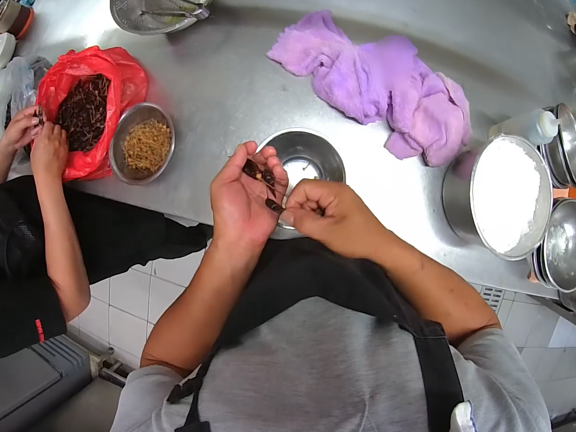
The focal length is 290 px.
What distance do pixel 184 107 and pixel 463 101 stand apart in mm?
533

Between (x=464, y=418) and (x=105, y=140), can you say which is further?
(x=105, y=140)

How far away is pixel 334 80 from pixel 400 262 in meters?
0.32

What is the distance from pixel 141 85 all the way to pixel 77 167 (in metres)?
0.21

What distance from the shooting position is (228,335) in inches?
10.41

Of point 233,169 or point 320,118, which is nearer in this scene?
point 233,169

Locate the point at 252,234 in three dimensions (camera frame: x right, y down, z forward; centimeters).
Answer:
(-4.2, 2.2, 33.6)

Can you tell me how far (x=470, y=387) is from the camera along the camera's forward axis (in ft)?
0.56

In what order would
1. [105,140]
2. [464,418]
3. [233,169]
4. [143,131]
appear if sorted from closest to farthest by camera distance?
[464,418] → [233,169] → [105,140] → [143,131]

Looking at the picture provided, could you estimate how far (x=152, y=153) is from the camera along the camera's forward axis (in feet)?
1.63

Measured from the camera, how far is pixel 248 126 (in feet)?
1.63

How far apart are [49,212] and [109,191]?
0.17m

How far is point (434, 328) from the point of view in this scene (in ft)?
0.77

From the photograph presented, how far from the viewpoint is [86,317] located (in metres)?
1.50

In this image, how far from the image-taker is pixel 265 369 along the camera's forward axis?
8.19 inches

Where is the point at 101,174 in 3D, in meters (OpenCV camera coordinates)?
(-0.400, -0.092, 0.517)

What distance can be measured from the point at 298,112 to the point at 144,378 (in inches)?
18.89

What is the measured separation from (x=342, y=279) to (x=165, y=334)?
0.24 metres

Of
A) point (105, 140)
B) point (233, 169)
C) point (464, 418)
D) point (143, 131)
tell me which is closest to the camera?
point (464, 418)

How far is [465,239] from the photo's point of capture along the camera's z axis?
18.59 inches

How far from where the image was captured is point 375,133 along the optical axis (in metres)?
0.48

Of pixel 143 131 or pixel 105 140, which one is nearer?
pixel 105 140

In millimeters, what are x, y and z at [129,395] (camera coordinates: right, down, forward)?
(-181, 210, 245)
